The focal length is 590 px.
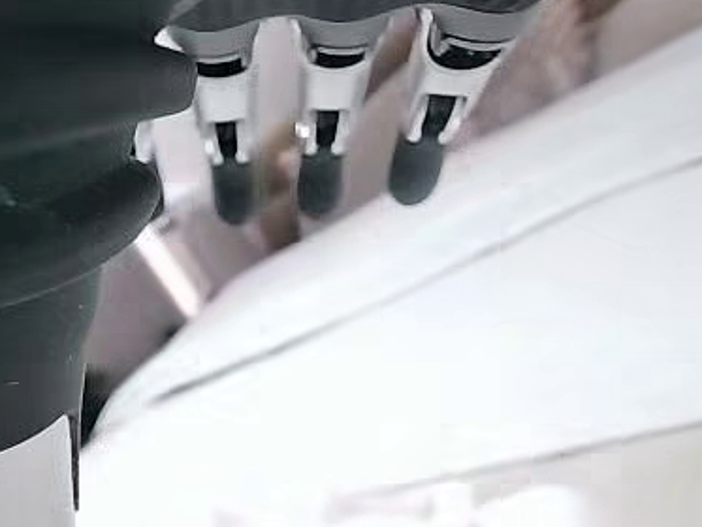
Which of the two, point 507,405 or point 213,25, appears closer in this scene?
point 213,25

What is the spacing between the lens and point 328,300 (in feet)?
3.093

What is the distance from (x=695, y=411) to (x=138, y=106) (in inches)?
15.57

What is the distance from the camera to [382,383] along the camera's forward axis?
59.2cm

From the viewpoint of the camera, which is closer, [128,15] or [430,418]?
[128,15]

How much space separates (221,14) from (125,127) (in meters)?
0.044

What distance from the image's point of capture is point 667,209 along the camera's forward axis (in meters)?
0.645

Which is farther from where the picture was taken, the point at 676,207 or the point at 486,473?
the point at 676,207

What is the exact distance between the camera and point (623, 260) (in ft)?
1.942

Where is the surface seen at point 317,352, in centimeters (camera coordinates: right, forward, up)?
(-4.2, 76.6, -11.4)

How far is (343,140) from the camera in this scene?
167mm

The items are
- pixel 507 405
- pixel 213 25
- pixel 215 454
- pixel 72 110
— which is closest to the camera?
pixel 72 110

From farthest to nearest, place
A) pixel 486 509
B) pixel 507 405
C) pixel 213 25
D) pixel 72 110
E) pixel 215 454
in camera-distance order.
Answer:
pixel 215 454 > pixel 507 405 > pixel 486 509 > pixel 213 25 > pixel 72 110

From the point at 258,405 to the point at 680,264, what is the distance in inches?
16.79

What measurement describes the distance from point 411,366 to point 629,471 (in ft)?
0.866

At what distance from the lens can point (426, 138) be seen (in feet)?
0.561

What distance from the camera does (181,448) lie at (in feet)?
2.266

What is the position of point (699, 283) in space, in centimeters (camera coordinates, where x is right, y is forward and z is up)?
(25.0, 50.2, -1.9)

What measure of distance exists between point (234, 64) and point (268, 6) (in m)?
0.026

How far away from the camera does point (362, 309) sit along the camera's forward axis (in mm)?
825

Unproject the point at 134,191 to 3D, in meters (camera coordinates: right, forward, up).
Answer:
(-0.024, 0.065, 0.008)

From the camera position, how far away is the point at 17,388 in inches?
2.27

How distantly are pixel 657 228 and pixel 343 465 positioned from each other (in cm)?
36.2
